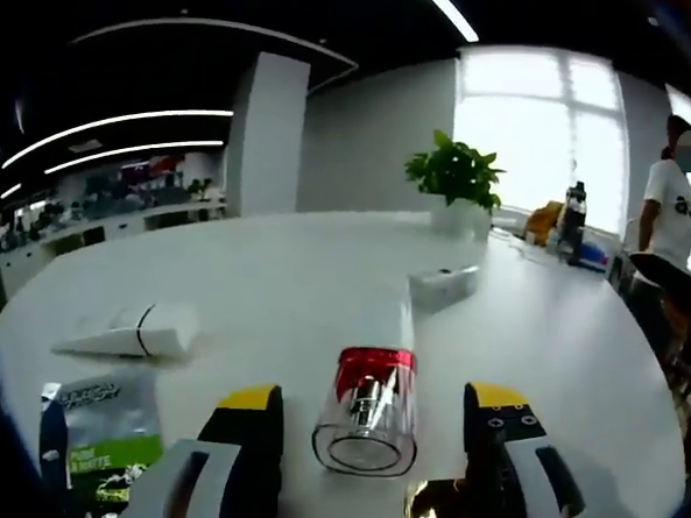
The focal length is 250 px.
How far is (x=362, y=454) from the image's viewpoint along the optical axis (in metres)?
0.073

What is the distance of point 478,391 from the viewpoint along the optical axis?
8.3 cm

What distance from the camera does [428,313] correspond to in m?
0.231

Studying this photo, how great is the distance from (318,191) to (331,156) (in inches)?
22.89

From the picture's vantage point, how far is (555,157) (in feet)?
4.634

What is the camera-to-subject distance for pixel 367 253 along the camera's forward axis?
1.477ft

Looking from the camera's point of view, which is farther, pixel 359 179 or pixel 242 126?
pixel 359 179

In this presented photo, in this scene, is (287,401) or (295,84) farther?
(295,84)

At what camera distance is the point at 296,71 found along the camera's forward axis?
2.350 m

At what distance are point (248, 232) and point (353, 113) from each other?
306.7cm

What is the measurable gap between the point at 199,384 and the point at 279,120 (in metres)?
2.967

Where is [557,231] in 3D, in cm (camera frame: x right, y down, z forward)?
(67.3, -10.5, 57.3)

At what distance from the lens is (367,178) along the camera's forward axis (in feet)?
9.659

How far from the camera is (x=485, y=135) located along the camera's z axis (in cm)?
185.7

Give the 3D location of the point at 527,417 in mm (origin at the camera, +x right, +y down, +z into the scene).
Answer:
(65, 57, 57)

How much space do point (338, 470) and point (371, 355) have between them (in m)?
0.058

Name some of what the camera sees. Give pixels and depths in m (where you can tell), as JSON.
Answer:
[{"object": "dark bottle", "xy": [573, 219], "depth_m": 0.459}, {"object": "potted plant", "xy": [453, 184], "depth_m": 0.741}, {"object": "white table", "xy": [298, 272], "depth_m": 0.329}, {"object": "green-and-white sachet", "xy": [98, 440]}, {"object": "red band", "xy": [380, 357]}, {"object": "white tube", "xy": [133, 332]}]

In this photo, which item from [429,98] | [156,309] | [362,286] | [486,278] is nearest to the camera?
[156,309]
